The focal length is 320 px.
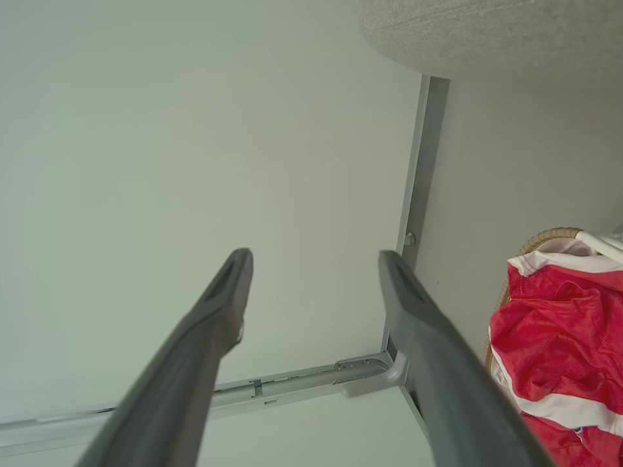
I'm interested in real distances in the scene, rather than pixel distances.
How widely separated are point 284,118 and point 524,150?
43.6cm

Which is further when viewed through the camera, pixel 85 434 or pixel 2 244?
pixel 85 434

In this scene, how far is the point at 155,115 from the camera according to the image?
23.14 inches

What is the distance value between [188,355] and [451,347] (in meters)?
0.060

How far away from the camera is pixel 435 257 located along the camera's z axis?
817mm

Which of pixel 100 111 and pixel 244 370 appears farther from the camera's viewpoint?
pixel 244 370

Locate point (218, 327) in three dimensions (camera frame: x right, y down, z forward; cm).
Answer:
(-2.4, 2.4, 8.2)

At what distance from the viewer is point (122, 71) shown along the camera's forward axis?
0.545 metres

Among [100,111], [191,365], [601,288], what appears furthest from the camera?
[100,111]

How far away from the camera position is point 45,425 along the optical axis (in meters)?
0.795

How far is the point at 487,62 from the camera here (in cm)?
22.4

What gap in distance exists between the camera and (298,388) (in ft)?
3.015

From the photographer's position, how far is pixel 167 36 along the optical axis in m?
0.537

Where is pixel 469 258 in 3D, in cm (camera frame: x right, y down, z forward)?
(34.3, 5.4, 69.5)

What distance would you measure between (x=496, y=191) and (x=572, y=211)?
0.150m

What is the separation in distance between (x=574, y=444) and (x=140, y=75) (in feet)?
2.670

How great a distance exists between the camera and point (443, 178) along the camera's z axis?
0.752 m

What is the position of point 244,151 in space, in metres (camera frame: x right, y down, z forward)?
(-0.138, -0.170, 0.654)

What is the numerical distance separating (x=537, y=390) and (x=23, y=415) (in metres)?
1.222

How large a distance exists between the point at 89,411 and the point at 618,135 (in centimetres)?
130.0

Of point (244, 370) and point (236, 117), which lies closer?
point (236, 117)

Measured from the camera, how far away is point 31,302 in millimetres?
693

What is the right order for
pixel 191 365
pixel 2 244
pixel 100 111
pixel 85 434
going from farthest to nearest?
pixel 85 434 → pixel 2 244 → pixel 100 111 → pixel 191 365
